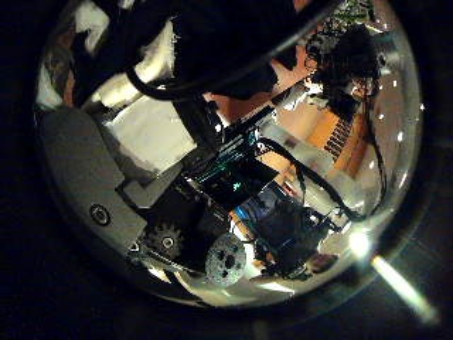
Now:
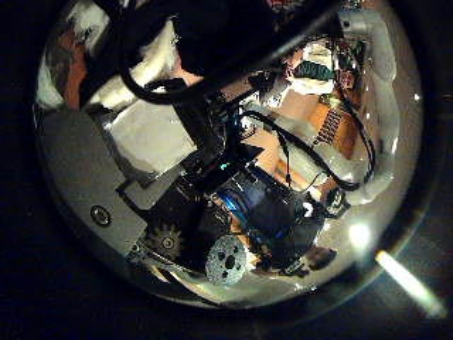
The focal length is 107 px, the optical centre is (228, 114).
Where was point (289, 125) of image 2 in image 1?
[309, 156]
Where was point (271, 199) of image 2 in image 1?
[279, 210]
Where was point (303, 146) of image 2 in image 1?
[318, 181]
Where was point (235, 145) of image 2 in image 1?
[249, 161]
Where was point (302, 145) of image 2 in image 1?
[317, 180]
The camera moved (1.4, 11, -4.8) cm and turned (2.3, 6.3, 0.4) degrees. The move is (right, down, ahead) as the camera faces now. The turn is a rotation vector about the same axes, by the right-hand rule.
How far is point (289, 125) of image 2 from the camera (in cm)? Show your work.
In image 1: (309, 156)
Lens distortion: too large to triangulate
Depth ≈ 35.9 cm
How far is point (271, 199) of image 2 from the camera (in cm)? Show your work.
In image 1: (279, 210)
Lens distortion: too large to triangulate
Depth ≈ 62.2 cm
